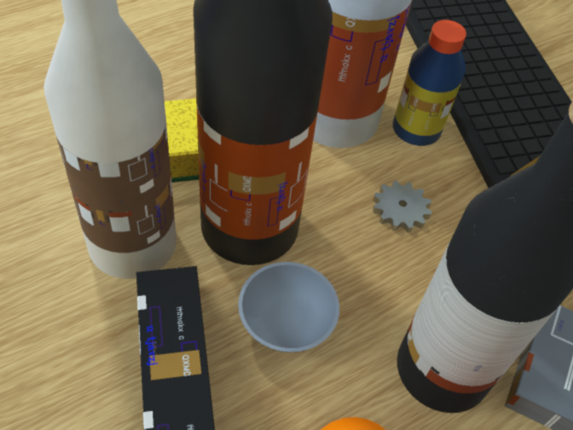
Which is the more distant of the box @ 571,374 and the keyboard @ 497,84?
the keyboard
From the camera's point of view, is the bowl @ 288,306 more than 1 m away? Yes or no?
no
I'd like to know the distance between the gear @ 399,213 and the bowl @ 288,306.
0.141 m
Estimate depth: the gear @ 399,213.
0.637 m
Is the camera closer to the point at 0,366 than to the point at 193,166? Yes or no?
yes
Work out which of the point at 77,241 and the point at 48,90 is closer to the camera.
the point at 48,90
what depth is the point at 332,32 at
0.583 m
